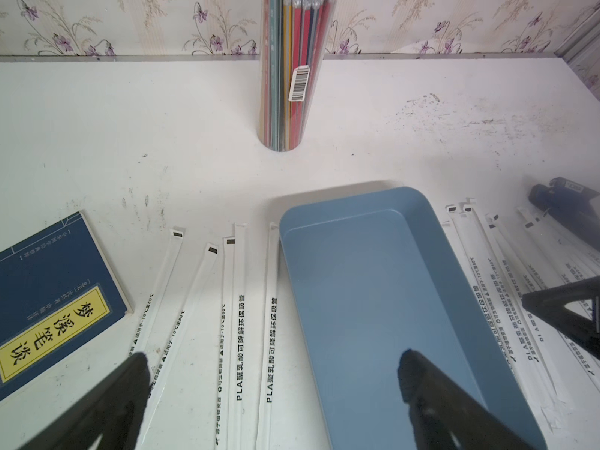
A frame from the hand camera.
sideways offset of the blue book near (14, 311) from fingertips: 25.3 cm left
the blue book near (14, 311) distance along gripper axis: 11.4 cm
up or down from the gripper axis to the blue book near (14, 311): down
